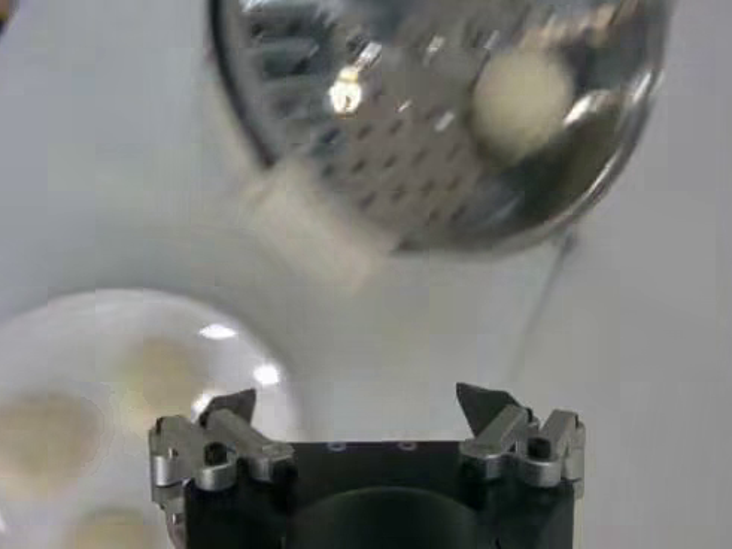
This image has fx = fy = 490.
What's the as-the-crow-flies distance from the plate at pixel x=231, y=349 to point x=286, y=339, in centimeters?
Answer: 6 cm
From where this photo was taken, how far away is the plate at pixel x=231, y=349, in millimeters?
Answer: 442 mm
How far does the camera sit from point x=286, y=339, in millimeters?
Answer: 477 mm
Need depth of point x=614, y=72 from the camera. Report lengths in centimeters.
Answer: 35 cm
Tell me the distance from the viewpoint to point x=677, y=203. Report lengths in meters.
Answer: 0.62 m
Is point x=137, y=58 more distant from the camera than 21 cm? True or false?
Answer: True
